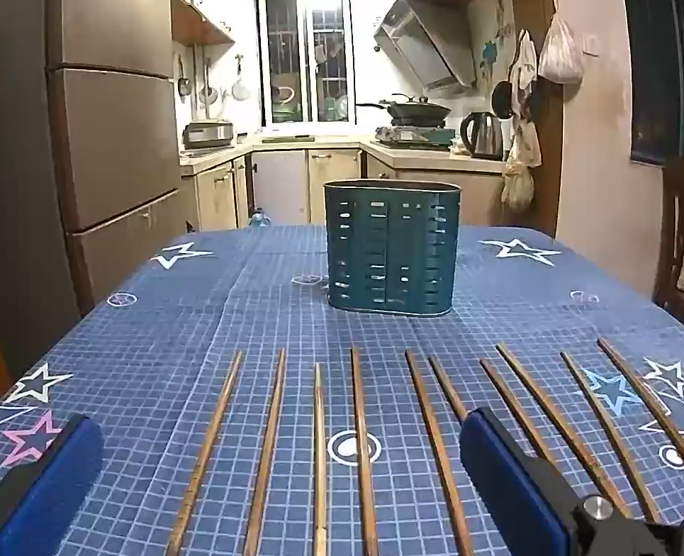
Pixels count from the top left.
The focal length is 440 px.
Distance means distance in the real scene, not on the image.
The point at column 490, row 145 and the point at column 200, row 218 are 129.6 centimetres apart.
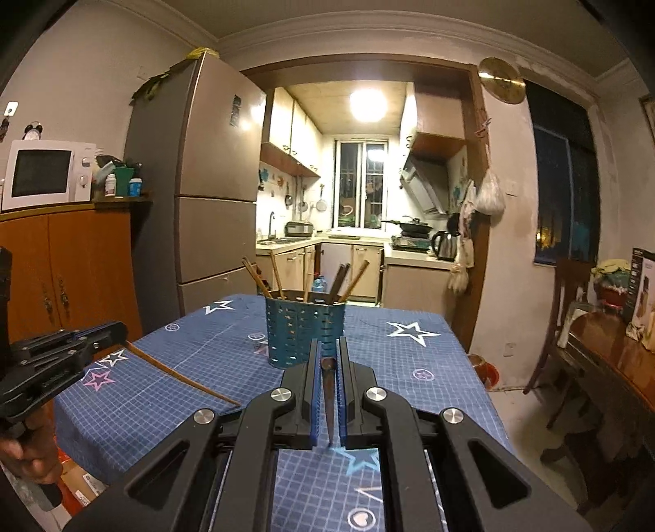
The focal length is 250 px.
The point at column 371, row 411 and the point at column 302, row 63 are 186.6 centimetres apart.
